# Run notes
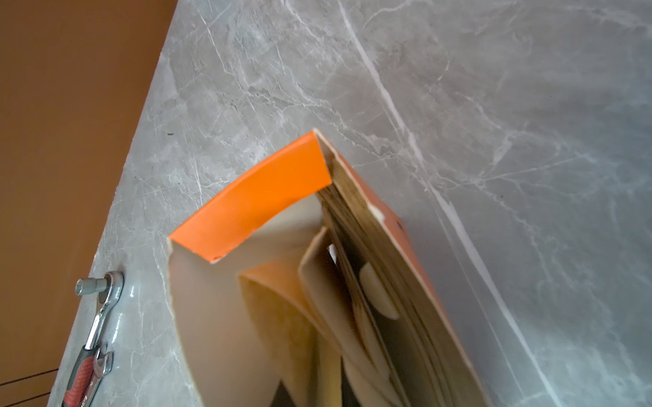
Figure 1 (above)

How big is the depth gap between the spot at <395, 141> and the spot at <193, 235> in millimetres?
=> About 93 millimetres further away.
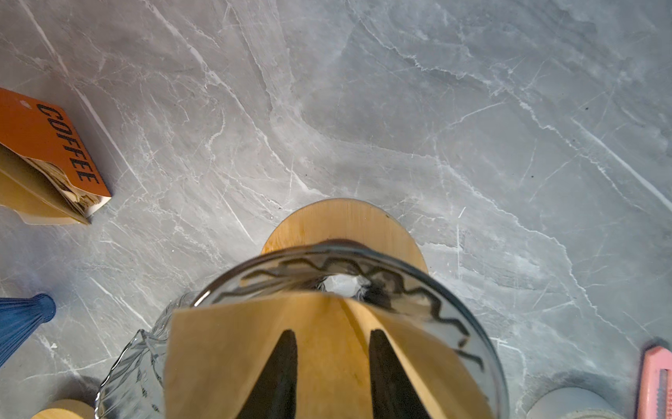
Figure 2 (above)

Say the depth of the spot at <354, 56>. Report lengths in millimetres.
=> That's 251 millimetres.
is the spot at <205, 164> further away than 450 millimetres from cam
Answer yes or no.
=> No.
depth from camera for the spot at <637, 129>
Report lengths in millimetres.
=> It's about 237 millimetres away.
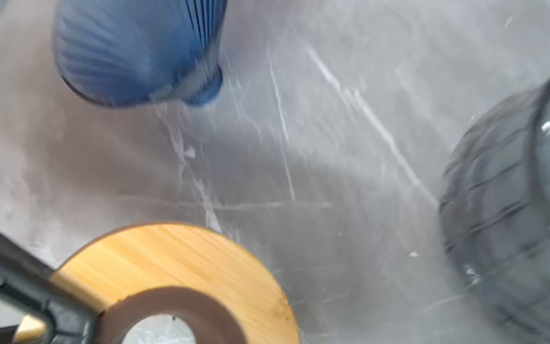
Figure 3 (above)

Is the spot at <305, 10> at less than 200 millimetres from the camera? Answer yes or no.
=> No.
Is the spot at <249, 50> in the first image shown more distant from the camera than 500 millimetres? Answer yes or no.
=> No.
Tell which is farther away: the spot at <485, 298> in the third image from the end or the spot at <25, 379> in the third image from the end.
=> That would be the spot at <25, 379> in the third image from the end.
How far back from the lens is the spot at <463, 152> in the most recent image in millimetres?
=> The spot at <463, 152> in the most recent image sits about 218 millimetres away.
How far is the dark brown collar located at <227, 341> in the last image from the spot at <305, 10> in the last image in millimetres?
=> Around 196 millimetres, point to point.
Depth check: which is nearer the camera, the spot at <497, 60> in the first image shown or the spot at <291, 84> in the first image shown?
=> Pretty sure it's the spot at <497, 60> in the first image shown.
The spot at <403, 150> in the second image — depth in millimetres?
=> It's about 256 millimetres away.
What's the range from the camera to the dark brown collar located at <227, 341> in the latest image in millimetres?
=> Approximately 153 millimetres.
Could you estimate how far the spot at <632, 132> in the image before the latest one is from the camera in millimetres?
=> Close to 237 millimetres.
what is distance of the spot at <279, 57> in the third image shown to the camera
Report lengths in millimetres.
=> That's 274 millimetres.
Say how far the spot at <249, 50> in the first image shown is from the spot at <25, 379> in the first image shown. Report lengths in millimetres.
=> Around 549 millimetres, point to point.
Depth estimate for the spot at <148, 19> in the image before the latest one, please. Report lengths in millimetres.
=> Approximately 265 millimetres.
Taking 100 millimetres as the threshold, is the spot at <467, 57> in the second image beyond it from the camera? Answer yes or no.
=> Yes.
